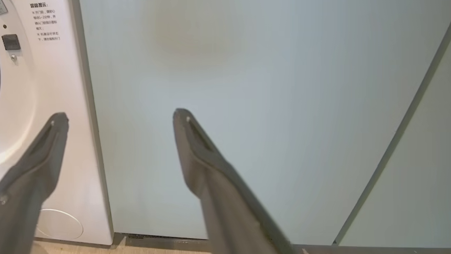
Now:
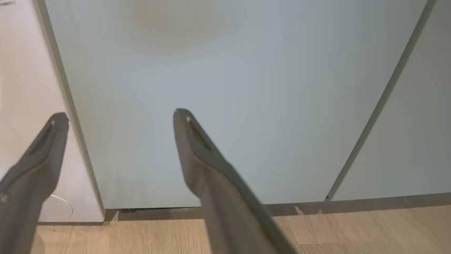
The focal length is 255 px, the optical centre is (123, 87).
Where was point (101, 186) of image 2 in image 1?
[114, 208]
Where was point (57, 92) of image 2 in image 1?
[84, 115]
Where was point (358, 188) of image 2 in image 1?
[366, 235]
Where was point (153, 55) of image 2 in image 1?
[175, 92]
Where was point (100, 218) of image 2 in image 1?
[108, 241]
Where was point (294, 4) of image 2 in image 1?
[306, 58]
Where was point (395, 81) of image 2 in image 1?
[401, 133]
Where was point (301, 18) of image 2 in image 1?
[312, 70]
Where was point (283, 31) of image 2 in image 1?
[295, 80]
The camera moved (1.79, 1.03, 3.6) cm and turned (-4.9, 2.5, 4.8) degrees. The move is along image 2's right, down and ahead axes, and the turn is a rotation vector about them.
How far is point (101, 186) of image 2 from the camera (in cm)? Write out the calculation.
Same point in image 1: (114, 208)
Lens distortion: small
Without the rotation = (114, 208) rotated by (4.9, -2.5, -4.8) degrees = (112, 183)
Shift in x = 112 − 101 = 11 px
Pixels from centre = 112 − 123 = -11 px
Depth = (focal length × move right − pixels from centre × move ahead) ÷ shift = (255 × 1.79 − (-11) × 3.6) ÷ 11 = (456.45 − (-39.6)) ÷ 11 = 496.05 ÷ 11 = 45.1 cm
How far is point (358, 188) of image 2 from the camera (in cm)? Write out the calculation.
Same point in image 1: (366, 235)
Lens distortion: too large to triangulate
Depth ≈ 43.2 cm
